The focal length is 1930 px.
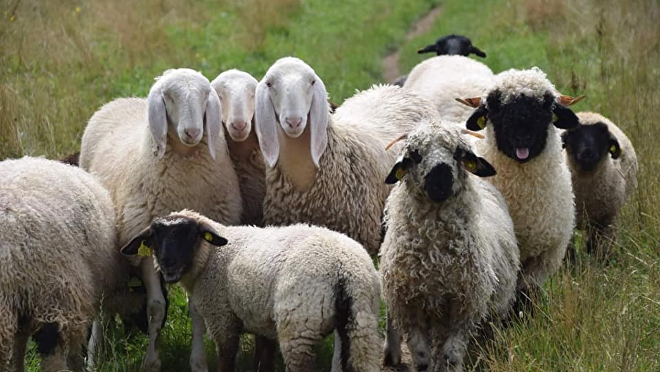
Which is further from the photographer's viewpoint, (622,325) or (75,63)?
(75,63)

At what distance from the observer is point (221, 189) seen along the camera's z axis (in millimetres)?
12609

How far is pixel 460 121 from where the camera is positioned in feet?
53.2

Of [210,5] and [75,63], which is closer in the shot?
[75,63]

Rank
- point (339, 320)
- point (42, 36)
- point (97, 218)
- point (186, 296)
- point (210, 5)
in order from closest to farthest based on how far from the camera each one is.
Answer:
point (339, 320)
point (97, 218)
point (186, 296)
point (42, 36)
point (210, 5)

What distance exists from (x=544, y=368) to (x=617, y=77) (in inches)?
463

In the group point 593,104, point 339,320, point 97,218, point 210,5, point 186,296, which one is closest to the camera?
point 339,320

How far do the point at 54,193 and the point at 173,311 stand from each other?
2667mm

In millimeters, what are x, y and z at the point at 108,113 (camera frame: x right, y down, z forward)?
(-1722, -560, 14977)

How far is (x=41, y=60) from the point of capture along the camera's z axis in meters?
23.2

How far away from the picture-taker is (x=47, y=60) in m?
23.3

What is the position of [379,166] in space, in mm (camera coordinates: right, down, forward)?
(334, -133, 13102)

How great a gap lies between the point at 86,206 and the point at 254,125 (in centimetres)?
217

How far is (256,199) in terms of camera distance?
43.9 feet

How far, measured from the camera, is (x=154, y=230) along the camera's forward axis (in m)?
11.0

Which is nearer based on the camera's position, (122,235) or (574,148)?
(122,235)

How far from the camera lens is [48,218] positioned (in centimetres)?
1067

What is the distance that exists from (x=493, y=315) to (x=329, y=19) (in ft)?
85.1

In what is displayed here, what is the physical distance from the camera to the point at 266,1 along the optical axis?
1363 inches

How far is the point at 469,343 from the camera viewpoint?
1167 centimetres

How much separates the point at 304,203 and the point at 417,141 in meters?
2.42

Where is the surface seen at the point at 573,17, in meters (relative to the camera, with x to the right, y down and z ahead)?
(3.76, -2.60, 29.83)

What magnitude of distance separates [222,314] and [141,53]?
52.5 feet
